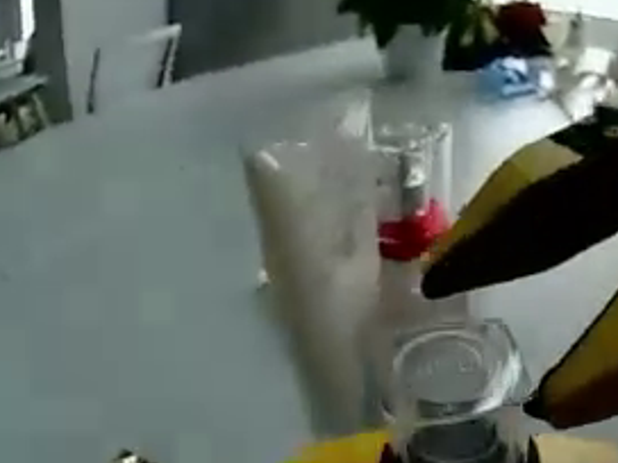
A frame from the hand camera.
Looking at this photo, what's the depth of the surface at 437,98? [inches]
It's about 33.8 in away.

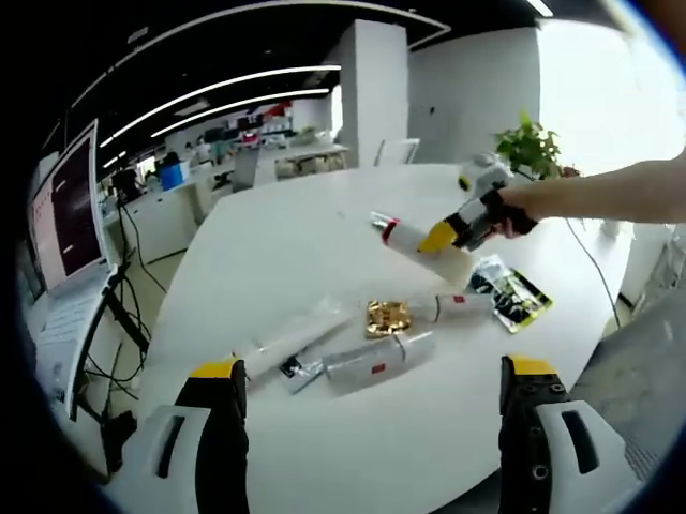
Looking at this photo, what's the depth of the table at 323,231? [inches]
It's about 20.0 in away.

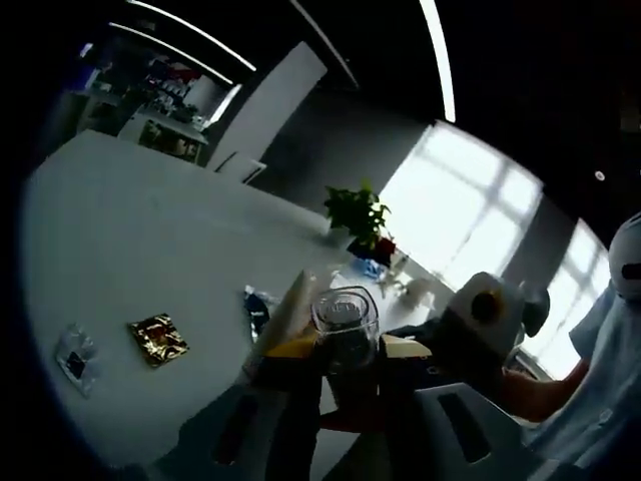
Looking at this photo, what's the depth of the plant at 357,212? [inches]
It's about 41.8 in away.

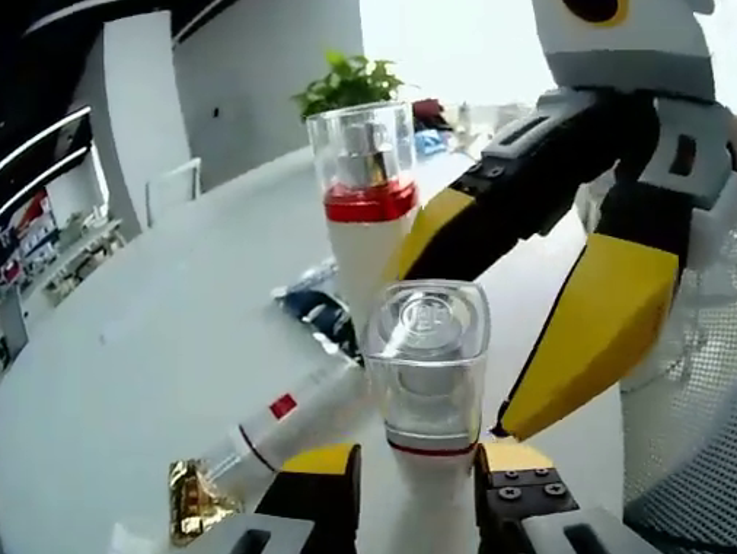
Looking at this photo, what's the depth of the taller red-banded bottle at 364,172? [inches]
It's about 4.7 in away.

